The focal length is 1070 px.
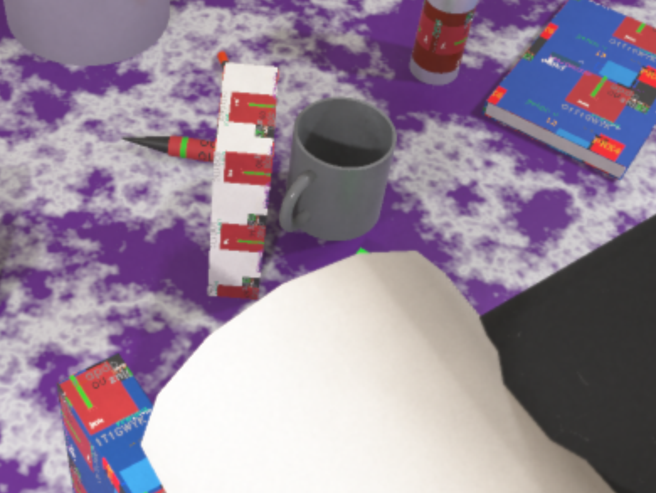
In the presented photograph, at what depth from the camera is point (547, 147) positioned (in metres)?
1.02

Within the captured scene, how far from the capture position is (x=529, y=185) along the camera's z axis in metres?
0.99

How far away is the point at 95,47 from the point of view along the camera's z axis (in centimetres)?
101.1

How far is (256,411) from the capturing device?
275mm

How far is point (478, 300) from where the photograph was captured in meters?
0.90

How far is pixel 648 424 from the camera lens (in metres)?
0.28

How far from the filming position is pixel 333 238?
3.015ft

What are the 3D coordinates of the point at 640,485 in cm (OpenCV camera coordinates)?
(8.0, 6.2, 28.2)

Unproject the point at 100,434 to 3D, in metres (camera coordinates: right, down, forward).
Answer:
(-0.123, 0.102, 0.570)

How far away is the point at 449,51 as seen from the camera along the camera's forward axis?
40.61 inches

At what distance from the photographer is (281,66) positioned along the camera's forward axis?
1.06 m
